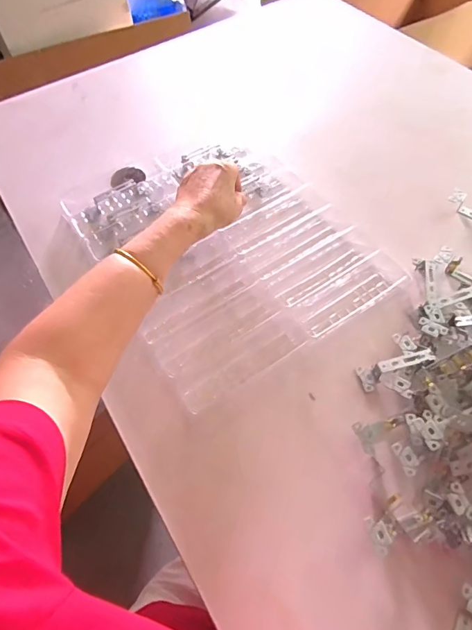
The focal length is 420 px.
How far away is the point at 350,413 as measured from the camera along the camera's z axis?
1.636 feet

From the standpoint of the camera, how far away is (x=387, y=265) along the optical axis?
0.598 m

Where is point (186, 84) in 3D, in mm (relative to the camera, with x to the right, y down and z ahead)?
(-104, -483, 862)

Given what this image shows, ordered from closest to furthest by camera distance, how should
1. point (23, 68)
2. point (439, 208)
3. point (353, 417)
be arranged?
point (353, 417), point (439, 208), point (23, 68)

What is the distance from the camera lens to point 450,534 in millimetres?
427

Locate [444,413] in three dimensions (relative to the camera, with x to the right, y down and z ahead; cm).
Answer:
(22.6, 10.5, 47.0)

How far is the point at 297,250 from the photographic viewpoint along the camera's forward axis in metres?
0.611

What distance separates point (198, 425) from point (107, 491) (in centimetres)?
82.4

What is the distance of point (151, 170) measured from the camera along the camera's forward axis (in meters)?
0.711

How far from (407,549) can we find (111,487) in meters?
0.939

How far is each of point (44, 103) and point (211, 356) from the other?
2.208 feet

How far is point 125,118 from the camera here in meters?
0.793

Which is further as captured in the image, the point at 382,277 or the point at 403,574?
the point at 382,277

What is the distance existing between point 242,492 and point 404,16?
9.051 ft

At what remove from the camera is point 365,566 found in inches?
16.60

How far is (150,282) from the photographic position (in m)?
0.431

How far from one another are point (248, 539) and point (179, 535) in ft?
0.228

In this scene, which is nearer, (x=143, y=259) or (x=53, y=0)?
(x=143, y=259)

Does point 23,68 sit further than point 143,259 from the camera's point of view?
Yes

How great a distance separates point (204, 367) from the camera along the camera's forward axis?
0.527 meters

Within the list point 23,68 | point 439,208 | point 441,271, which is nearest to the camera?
point 441,271

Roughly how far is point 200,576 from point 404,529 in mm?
205

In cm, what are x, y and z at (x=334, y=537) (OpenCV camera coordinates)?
(9.7, 21.9, 43.7)
